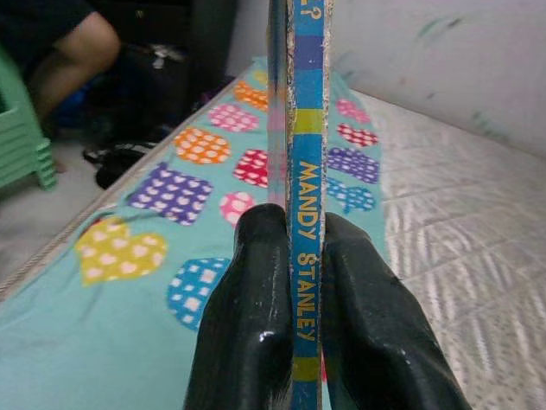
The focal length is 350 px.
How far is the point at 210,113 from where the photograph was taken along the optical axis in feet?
2.817

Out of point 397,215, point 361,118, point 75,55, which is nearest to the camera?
point 397,215

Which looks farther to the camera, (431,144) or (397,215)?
(431,144)

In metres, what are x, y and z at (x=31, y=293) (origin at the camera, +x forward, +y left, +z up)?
(0.419, 0.285, -0.105)

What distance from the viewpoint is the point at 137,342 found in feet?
1.341

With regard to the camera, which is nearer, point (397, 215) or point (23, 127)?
point (397, 215)

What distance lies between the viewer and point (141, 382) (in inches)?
14.90

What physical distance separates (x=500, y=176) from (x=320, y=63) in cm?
120.3

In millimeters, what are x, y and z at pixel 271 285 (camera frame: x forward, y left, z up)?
(65, 0, -15)

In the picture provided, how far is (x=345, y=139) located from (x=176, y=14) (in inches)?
23.65

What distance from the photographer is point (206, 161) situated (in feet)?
2.354

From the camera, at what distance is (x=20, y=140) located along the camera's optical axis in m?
0.924

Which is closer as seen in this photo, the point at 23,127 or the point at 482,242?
the point at 482,242

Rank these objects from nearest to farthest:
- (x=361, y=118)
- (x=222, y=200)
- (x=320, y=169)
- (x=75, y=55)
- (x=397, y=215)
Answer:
1. (x=320, y=169)
2. (x=222, y=200)
3. (x=397, y=215)
4. (x=75, y=55)
5. (x=361, y=118)

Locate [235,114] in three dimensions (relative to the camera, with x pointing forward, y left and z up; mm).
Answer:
(887, 93, 226)

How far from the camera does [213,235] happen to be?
0.568 metres

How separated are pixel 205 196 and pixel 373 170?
44.4cm

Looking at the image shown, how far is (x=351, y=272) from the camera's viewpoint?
6.6cm

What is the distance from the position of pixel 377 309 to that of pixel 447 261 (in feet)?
2.267

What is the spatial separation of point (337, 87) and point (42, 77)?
2.877 ft

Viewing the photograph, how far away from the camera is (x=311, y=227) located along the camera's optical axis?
0.235 ft

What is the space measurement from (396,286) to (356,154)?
2.885 ft

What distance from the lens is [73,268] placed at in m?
0.458
